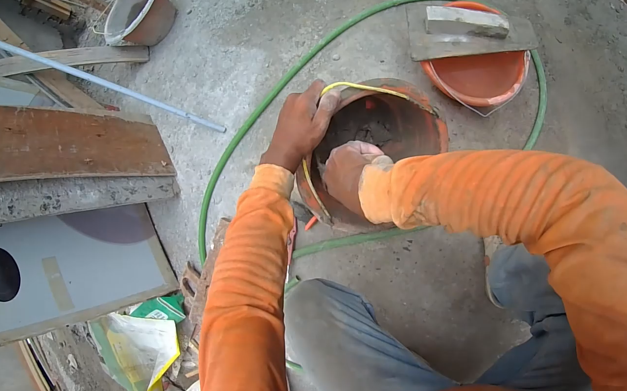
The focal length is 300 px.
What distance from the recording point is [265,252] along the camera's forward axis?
1.199 ft

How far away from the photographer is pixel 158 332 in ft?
2.789

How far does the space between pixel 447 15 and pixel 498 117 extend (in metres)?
0.313

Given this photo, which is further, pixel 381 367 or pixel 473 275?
pixel 473 275

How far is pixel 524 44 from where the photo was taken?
44.9cm

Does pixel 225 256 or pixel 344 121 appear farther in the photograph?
pixel 344 121

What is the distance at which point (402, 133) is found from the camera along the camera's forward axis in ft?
2.046

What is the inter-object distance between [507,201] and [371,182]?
0.510ft

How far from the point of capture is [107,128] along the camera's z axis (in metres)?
0.719

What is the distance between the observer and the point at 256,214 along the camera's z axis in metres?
0.380

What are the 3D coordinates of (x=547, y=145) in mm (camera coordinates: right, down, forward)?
(585, -127, 586)

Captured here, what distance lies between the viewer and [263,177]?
0.408m

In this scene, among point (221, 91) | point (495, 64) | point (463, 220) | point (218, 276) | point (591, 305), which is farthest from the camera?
point (221, 91)

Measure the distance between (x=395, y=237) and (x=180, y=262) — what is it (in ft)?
2.243

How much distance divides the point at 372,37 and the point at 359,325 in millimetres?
695

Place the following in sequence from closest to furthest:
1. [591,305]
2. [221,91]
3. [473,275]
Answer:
[591,305], [473,275], [221,91]

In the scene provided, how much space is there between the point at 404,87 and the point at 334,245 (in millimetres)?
432

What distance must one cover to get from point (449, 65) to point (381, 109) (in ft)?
0.599

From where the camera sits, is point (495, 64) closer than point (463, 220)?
No

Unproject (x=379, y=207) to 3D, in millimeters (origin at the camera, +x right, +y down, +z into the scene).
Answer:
(73, 13, 332)

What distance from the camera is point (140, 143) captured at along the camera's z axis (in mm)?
814

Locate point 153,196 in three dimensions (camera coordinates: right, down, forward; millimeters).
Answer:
(-471, 6, 792)

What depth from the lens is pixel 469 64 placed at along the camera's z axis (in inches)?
20.17
